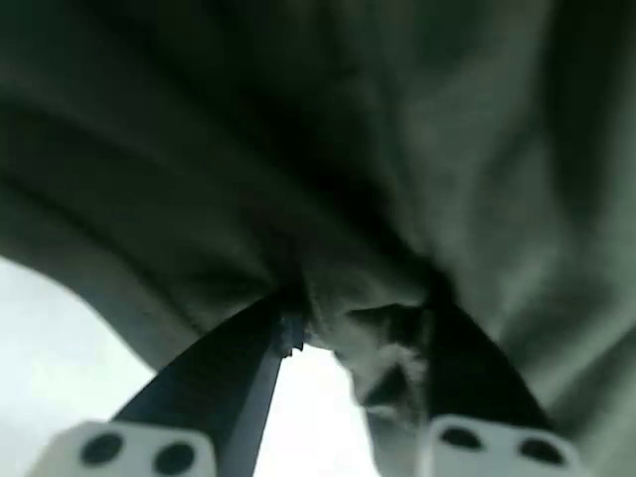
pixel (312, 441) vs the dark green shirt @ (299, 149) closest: the dark green shirt @ (299, 149)
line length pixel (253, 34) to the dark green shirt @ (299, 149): 28mm
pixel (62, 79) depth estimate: 101mm
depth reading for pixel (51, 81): 102mm
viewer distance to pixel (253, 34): 100mm
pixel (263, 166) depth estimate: 112mm
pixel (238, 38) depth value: 100mm
